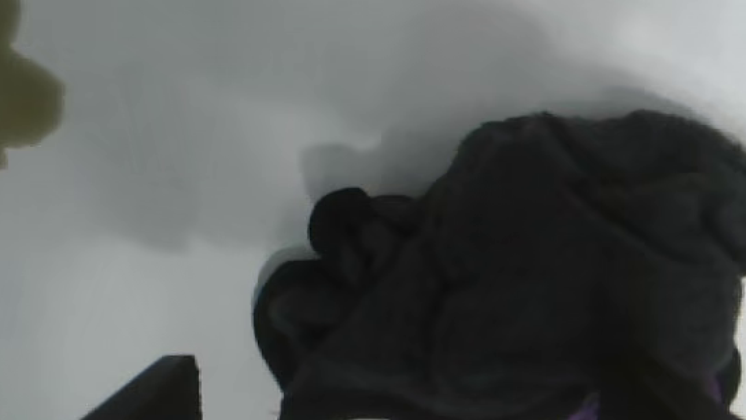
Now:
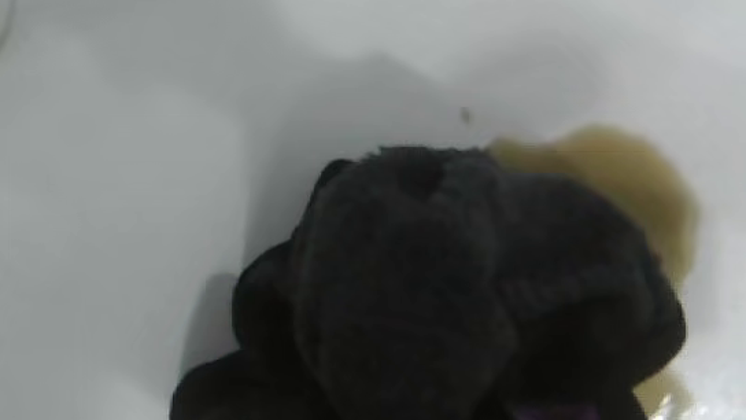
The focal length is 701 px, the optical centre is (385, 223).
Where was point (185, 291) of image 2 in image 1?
out of view
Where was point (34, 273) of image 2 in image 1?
out of view
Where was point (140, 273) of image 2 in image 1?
out of view
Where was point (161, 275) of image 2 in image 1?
out of view
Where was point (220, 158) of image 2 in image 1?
out of view
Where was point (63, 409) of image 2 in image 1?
out of view
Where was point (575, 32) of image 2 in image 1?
out of view
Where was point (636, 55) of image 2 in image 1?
out of view
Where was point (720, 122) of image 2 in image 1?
out of view
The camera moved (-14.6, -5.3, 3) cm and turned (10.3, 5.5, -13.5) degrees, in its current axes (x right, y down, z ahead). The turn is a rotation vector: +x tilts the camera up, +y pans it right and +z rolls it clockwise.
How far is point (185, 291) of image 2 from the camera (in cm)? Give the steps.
Same point in image 1: out of view, so can't triangulate
Depth ≈ 14.4 cm
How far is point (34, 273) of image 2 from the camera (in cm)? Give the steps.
Same point in image 1: out of view, so can't triangulate
Depth ≈ 14.5 cm
